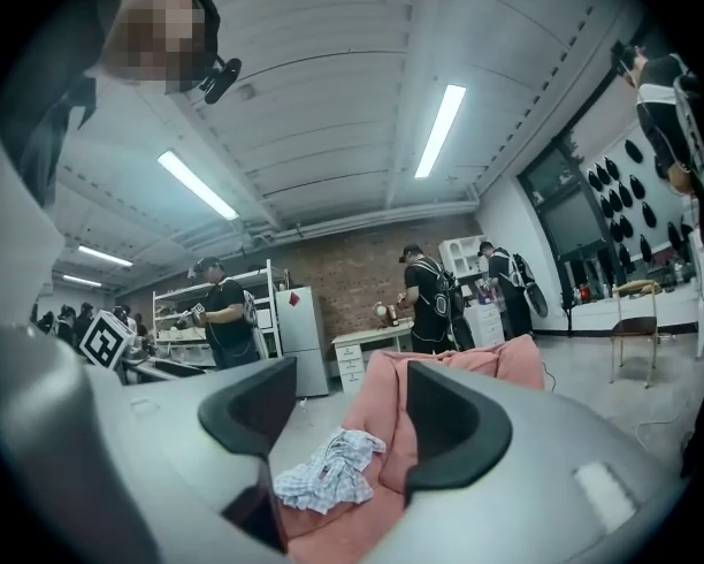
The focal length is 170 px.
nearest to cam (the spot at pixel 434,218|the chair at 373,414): the chair at 373,414
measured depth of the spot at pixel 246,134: 1.24 meters
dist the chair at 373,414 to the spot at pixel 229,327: 1.02 meters
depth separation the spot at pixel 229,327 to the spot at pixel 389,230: 2.04 meters
